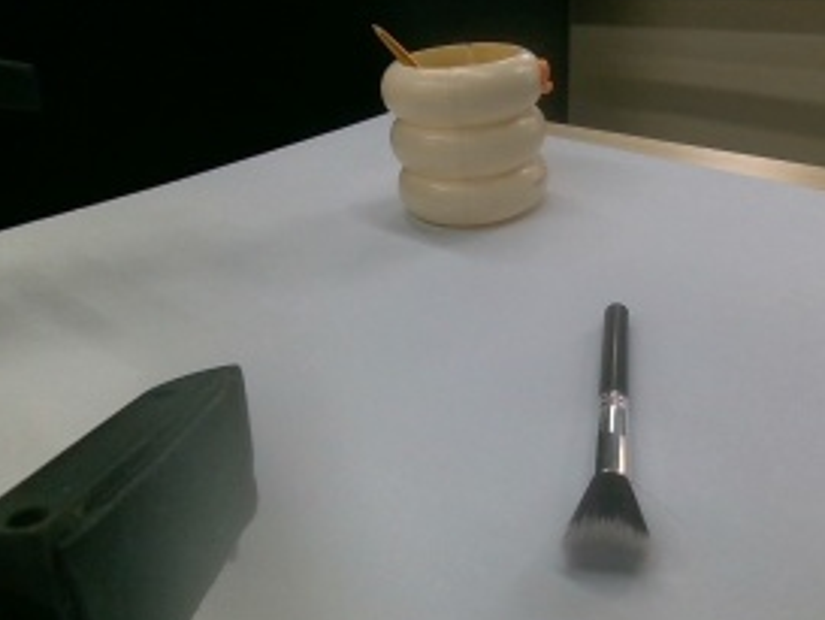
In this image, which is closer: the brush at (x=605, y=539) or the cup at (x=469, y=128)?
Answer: The brush
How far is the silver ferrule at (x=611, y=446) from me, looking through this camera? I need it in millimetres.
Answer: 234 millimeters
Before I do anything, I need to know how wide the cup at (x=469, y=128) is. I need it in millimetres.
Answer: 98 millimeters
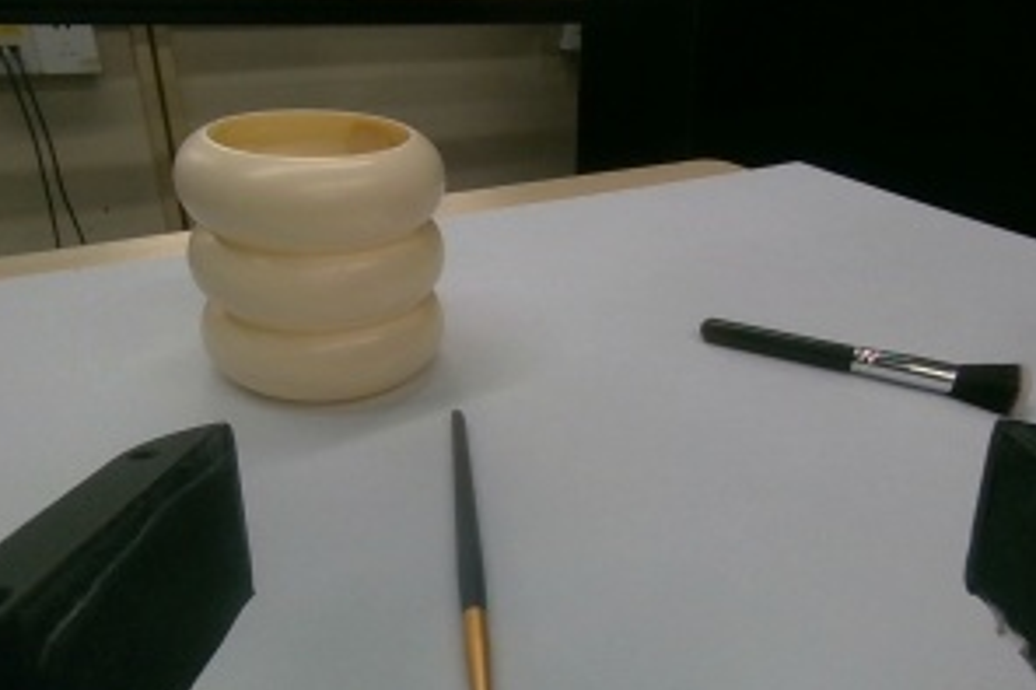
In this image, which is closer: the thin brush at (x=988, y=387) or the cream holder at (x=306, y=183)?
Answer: The cream holder
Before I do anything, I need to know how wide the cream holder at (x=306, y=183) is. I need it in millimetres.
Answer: 96 millimeters
